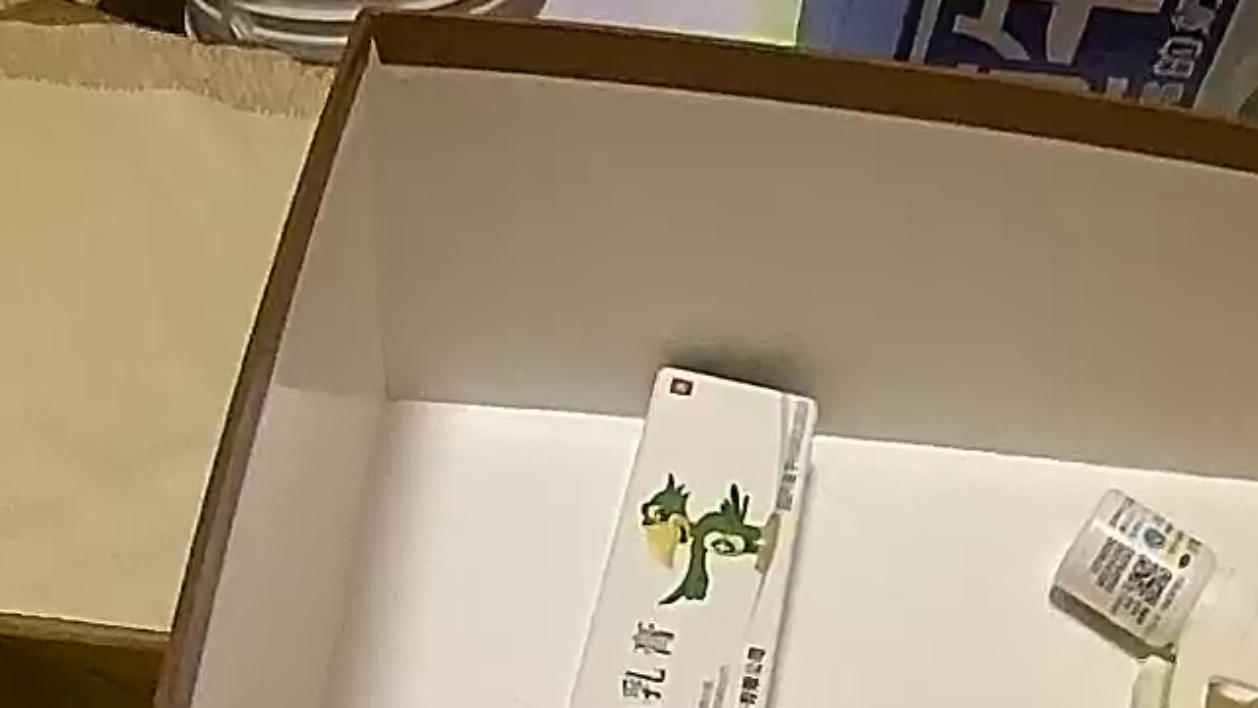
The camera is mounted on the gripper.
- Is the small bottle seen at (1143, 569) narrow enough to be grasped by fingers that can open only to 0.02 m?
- No
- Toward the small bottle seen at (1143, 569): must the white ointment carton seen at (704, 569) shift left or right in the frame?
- Right
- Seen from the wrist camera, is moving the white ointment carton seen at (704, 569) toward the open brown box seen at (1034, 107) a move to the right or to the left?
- Right
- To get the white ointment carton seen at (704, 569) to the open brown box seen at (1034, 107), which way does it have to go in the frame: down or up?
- Up
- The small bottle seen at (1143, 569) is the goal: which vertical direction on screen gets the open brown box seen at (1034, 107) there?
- Down
